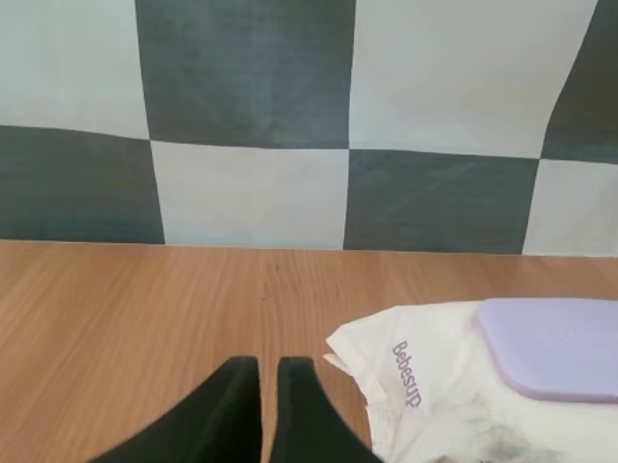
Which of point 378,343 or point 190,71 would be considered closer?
point 378,343

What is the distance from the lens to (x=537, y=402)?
21.1cm

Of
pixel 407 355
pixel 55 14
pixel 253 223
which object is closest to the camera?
pixel 407 355

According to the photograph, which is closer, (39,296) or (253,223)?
(39,296)

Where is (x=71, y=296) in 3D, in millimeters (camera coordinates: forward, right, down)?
(390, -170, 47)

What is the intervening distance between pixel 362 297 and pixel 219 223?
0.139 meters

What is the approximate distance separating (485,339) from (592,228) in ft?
0.876

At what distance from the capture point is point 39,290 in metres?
0.394

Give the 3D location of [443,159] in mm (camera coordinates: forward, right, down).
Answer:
(431, 108, -58)

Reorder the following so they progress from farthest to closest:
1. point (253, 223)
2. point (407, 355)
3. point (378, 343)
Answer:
1. point (253, 223)
2. point (378, 343)
3. point (407, 355)

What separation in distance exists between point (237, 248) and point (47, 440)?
21.4 cm

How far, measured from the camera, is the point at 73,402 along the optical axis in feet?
0.988

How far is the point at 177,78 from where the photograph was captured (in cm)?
39.7

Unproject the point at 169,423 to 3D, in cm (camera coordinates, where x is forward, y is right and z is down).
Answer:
(8.1, -2.1, 2.9)

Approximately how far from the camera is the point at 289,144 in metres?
0.421

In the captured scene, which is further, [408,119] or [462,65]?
[408,119]

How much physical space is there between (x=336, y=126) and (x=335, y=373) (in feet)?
0.630

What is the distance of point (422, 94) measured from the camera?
404 mm

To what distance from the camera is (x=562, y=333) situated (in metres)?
0.241

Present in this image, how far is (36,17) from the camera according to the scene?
0.382 m

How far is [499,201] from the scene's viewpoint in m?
0.442

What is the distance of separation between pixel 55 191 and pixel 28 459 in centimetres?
24.2

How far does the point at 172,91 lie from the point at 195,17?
5.6 cm
